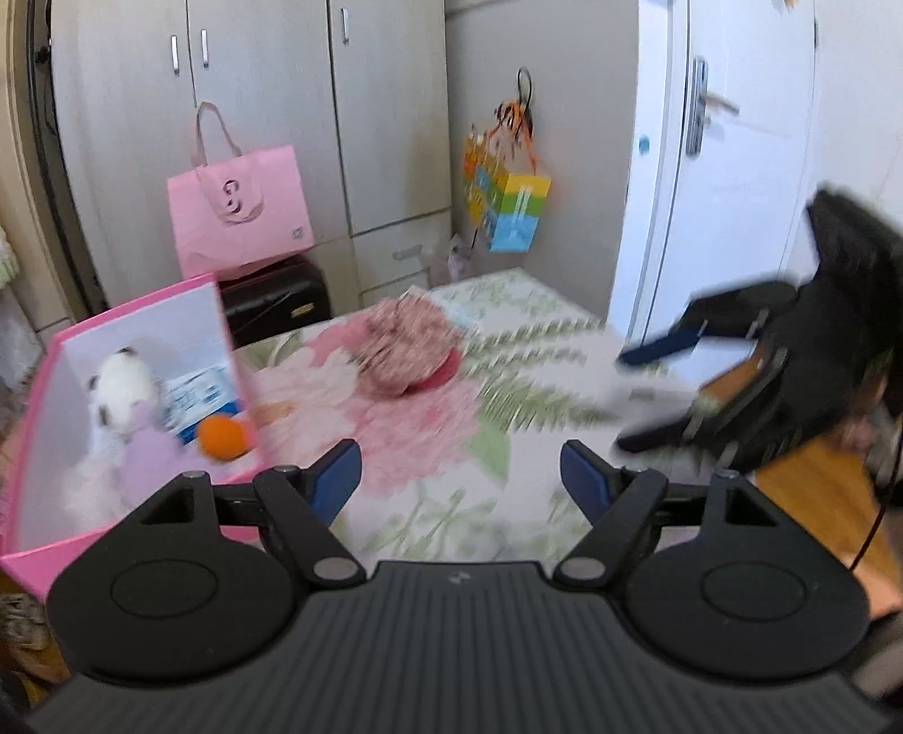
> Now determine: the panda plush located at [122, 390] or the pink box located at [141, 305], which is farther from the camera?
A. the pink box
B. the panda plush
A
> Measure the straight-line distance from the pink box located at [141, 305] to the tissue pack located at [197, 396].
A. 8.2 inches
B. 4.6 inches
B
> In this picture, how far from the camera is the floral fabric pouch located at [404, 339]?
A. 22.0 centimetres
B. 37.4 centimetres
B
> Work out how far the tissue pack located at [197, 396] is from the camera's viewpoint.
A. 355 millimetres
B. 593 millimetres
A
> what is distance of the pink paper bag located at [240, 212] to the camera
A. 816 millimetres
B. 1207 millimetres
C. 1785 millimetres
A
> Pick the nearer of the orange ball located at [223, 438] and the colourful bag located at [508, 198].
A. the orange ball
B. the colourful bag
A
